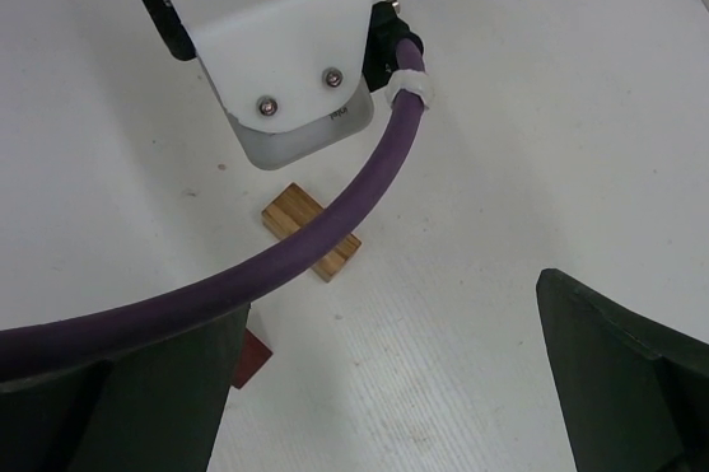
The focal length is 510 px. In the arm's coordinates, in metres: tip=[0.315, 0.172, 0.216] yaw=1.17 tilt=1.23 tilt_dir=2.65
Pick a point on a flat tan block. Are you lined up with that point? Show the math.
Flat tan block: pixel (290, 209)
Spot straight below the gripper: (327, 345)
Error right in the image ≈ -0.029 m
Error up in the image ≈ 0.080 m
Image right, in the arm's axes = (cos(yaw), sin(yaw)) = (cos(1.17), sin(1.17)) = (0.390, 0.921)
Image up, in the arm's axes = (-sin(yaw), cos(yaw)) = (-0.921, 0.390)
Move = error right · image right + error up · image up = -0.029 · (0.390, 0.921) + 0.080 · (-0.921, 0.390) = (-0.085, 0.004) m
Goal = tip + move = (0.315, 0.172) + (-0.085, 0.004) = (0.230, 0.176) m
Length of the move = √((-0.085)² + 0.004²) = 0.085 m
Lined up (within 0.02 m)? 0.085 ≥ 0.02, so no
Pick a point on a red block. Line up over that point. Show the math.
Red block: pixel (251, 358)
Spot straight below the gripper: (327, 345)
Error right in the image ≈ -0.046 m
Error up in the image ≈ -0.009 m
Image right, in the arm's axes = (cos(yaw), sin(yaw)) = (cos(1.17), sin(1.17)) = (0.390, 0.921)
Image up, in the arm's axes = (-sin(yaw), cos(yaw)) = (-0.921, 0.390)
Move = error right · image right + error up · image up = -0.046 · (0.390, 0.921) + (-0.009) · (-0.921, 0.390) = (-0.010, -0.046) m
Goal = tip + move = (0.315, 0.172) + (-0.010, -0.046) = (0.305, 0.126) m
Length of the move = √((-0.010)² + (-0.046)²) = 0.047 m
Lined up before the move (within 0.02 m)? 0.047 ≥ 0.02, so no
